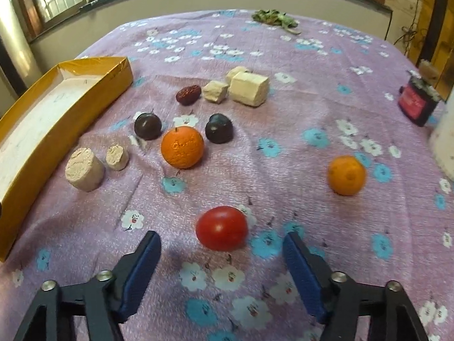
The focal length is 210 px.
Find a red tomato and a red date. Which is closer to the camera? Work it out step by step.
Red tomato: pixel (221, 228), depth ≈ 11.8 cm
Red date: pixel (188, 95), depth ≈ 20.7 cm
Compare the depths: 11.8 < 20.7
Closer to the camera: red tomato
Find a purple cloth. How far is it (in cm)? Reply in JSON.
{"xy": [255, 53], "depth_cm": 28.3}
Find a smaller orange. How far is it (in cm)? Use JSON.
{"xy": [346, 175], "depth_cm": 13.4}
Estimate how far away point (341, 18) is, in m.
0.765
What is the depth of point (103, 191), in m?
0.166
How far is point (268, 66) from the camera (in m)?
0.258
